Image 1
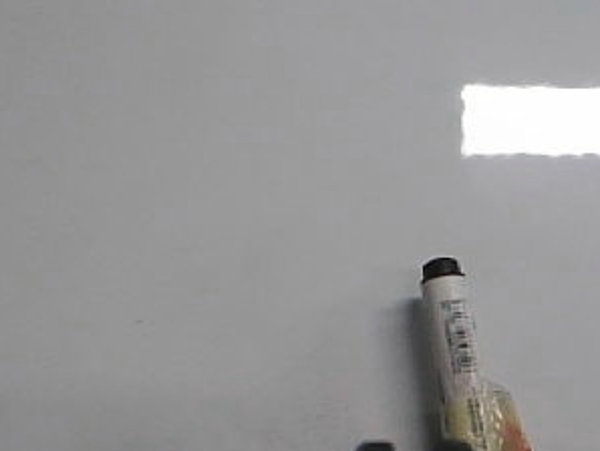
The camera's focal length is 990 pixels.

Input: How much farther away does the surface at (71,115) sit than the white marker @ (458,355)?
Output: ~6.6 centimetres
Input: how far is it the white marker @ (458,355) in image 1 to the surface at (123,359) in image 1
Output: ~11.9 centimetres
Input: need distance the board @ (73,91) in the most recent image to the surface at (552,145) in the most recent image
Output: ~18.6 centimetres
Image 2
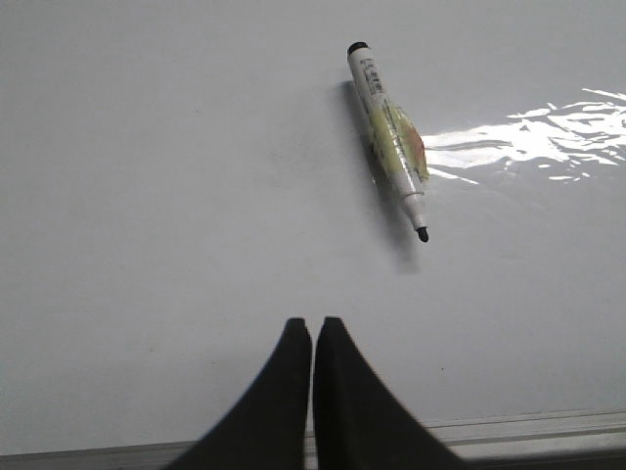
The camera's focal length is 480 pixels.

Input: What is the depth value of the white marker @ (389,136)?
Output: ~26.9 centimetres
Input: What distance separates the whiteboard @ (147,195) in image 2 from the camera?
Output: ~29.6 centimetres
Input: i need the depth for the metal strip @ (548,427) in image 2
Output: ~23.3 centimetres
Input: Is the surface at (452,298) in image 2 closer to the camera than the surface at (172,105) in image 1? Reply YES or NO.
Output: YES
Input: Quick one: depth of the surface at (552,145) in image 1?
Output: ~37.8 centimetres
